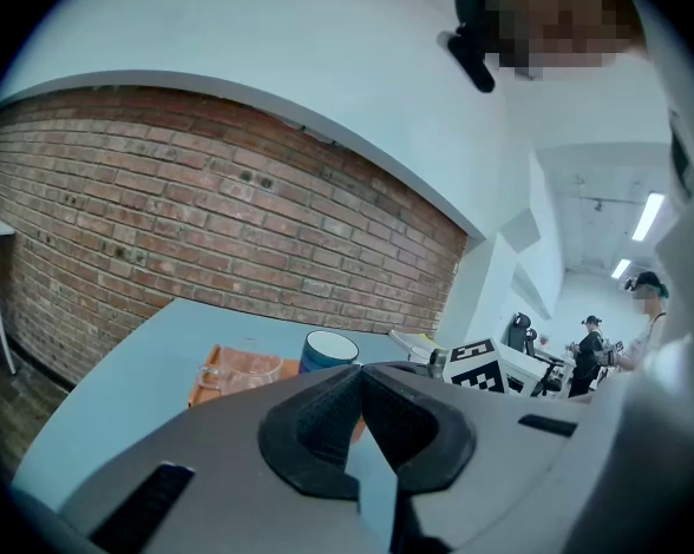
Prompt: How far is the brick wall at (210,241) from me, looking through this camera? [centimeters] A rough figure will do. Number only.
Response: 48

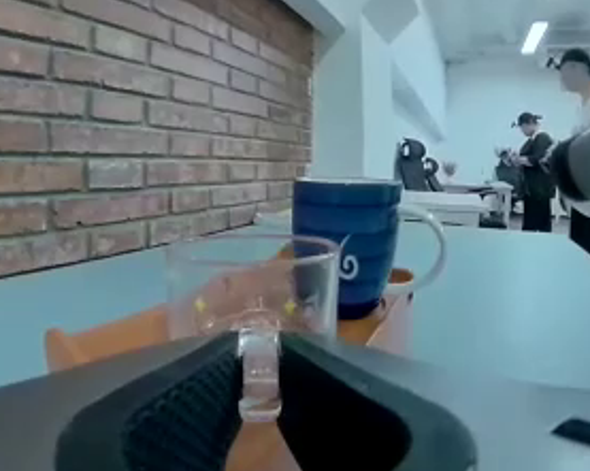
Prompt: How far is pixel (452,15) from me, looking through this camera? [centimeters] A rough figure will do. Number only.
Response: 344

